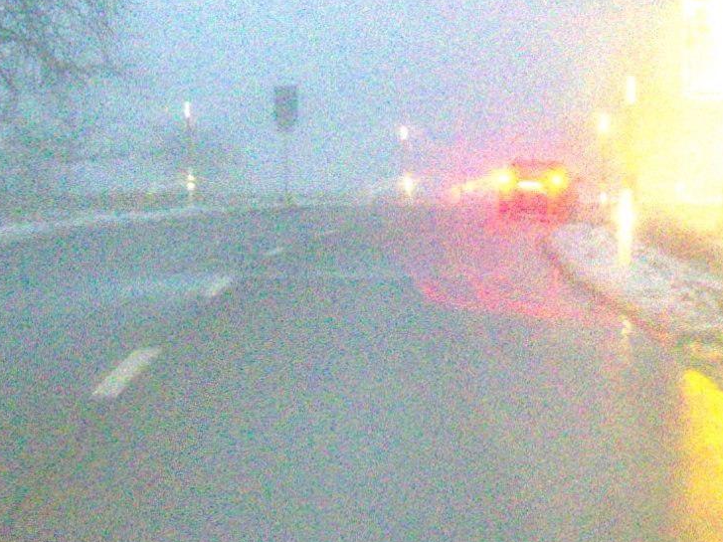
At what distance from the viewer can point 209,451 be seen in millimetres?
15762

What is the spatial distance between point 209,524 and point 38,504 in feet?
2.52

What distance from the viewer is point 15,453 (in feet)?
50.7

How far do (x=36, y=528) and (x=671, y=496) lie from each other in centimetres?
4250

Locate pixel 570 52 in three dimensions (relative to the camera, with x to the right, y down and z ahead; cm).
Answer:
(336, -349, 5468)

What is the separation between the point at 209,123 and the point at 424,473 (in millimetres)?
57010

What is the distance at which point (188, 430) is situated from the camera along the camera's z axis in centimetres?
1667

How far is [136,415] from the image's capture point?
17690 millimetres

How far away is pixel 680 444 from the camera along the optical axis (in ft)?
180

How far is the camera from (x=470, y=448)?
53.9ft

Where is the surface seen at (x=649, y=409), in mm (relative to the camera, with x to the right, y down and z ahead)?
(4647, 2211, 54797)

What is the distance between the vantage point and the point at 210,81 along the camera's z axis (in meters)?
72.0

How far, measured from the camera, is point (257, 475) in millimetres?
14708

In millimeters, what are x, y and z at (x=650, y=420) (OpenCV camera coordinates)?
(4657, 2379, 54740)

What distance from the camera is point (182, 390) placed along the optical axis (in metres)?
19.4

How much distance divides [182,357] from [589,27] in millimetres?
32898

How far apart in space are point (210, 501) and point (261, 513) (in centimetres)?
31
